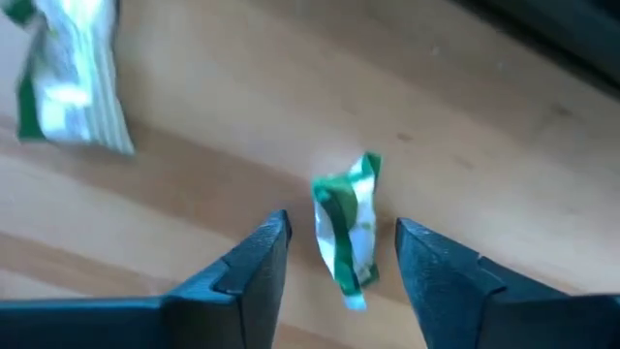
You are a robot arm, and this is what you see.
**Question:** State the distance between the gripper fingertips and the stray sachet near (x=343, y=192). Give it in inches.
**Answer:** ~0.9 in

